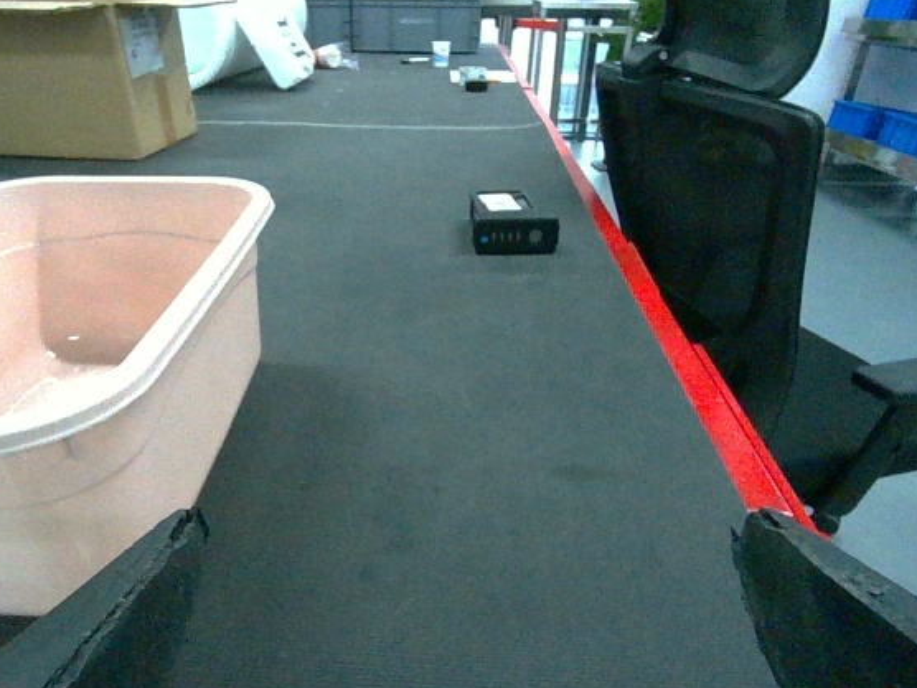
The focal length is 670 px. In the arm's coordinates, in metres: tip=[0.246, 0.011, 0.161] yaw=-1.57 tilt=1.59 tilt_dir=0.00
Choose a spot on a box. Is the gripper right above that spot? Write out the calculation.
Box: pixel (117, 390)
Where the gripper would land: below the picture
Offset right in the picture ≈ -0.124 m
Offset up in the picture ≈ 0.143 m
Picture right, in the arm's axes = (cos(yaw), sin(yaw)) = (cos(-1.57), sin(-1.57)) = (0.001, -1.000)
Picture up, in the arm's axes = (-sin(yaw), cos(yaw)) = (1.000, 0.001)
Move = offset right · picture right + offset up · picture up = -0.124 · (0.001, -1.000) + 0.143 · (1.000, 0.001) = (0.143, 0.124) m
Goal = tip + move = (0.246, 0.011) + (0.143, 0.124) = (0.389, 0.135) m
Distance to move = √(0.143² + 0.124²) = 0.189 m
Lined up (within 0.02 m)? 0.189 ≥ 0.02, so no
